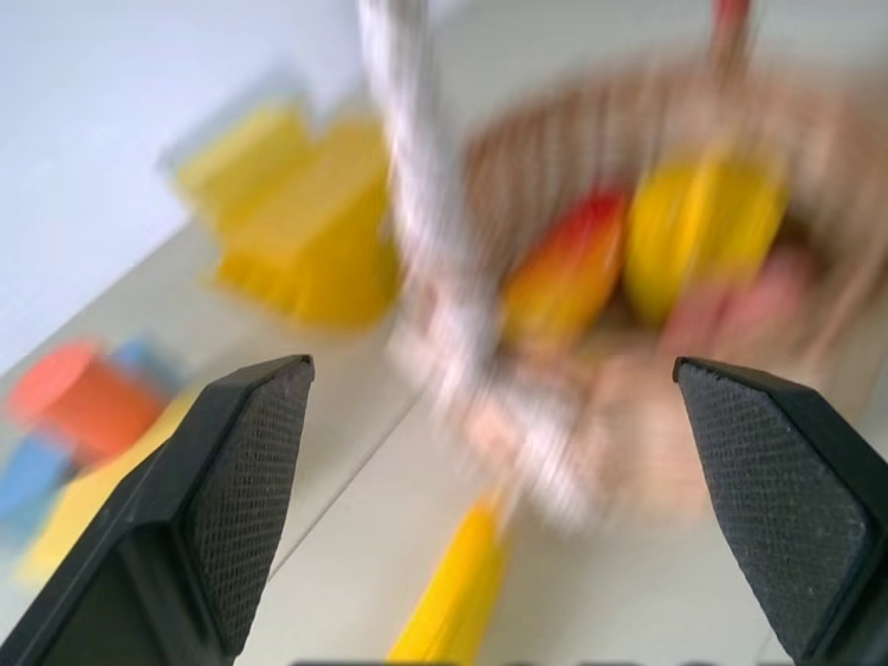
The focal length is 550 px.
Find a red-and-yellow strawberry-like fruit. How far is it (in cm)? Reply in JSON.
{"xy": [559, 287], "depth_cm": 27.1}
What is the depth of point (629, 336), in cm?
27.6
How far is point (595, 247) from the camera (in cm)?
27.8
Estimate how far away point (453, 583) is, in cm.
20.9
